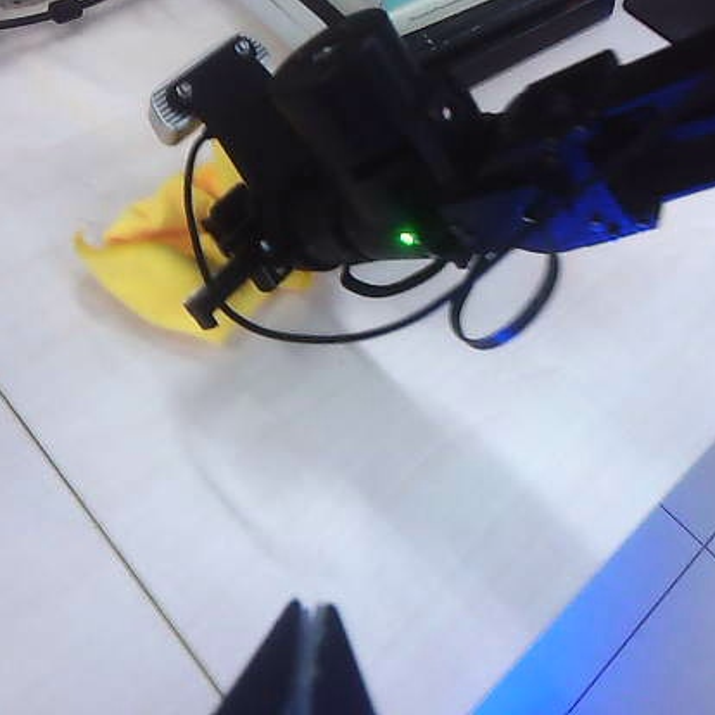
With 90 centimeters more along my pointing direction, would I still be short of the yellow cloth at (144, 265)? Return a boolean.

false

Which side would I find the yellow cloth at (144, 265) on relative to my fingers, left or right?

left

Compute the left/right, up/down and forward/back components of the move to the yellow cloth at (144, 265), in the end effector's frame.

left 13.9 centimeters; down 12.8 centimeters; forward 35.4 centimeters

